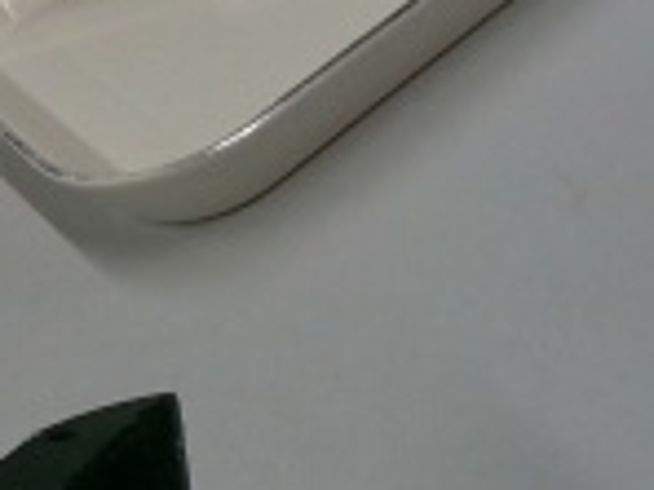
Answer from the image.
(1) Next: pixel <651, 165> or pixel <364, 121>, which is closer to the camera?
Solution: pixel <651, 165>
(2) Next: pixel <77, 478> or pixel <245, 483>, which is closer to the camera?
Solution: pixel <77, 478>
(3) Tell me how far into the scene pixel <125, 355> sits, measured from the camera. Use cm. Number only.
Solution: 18.0
